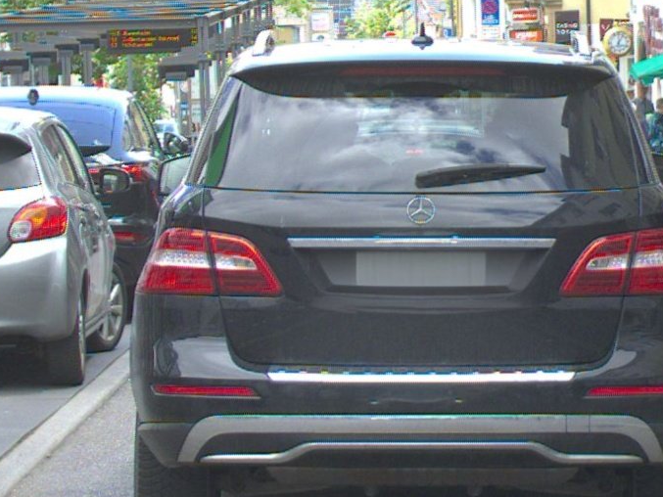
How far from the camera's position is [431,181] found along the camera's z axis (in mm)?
10442

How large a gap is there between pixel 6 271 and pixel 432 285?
7.16m

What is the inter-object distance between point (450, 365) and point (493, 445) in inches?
11.2

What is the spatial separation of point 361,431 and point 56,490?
3.25 meters

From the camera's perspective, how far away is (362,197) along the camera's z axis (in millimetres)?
10534

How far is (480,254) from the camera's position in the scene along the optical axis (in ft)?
34.0

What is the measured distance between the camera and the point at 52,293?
685 inches

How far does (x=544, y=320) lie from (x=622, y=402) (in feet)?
1.80

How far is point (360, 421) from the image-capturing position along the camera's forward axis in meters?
10.4

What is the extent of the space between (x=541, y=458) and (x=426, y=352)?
48 cm

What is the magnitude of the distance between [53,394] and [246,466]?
22.8ft

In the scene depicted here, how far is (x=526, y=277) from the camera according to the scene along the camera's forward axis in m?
10.4

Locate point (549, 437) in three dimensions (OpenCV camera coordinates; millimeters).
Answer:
(670, 578, 10290)

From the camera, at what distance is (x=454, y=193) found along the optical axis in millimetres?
10397

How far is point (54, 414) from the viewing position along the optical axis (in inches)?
640

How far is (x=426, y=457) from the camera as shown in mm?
10345

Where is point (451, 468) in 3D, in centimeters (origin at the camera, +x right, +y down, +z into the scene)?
(37, 67, 1035)

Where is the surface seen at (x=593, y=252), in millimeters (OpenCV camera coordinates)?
(815, 14, 10410)
